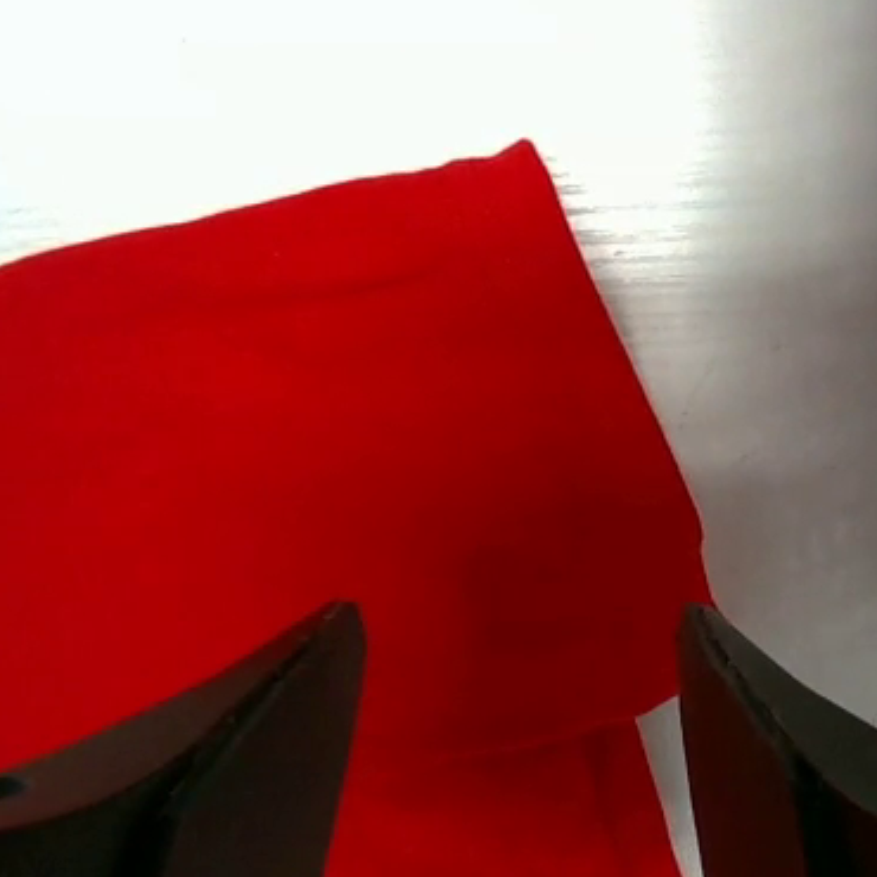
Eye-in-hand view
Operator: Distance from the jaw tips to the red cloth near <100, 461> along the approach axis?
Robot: about 0.050 meters
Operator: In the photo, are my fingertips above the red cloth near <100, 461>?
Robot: no
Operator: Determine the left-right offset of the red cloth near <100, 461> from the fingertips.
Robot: 0.090 meters left
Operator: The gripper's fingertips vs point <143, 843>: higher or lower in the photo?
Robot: higher
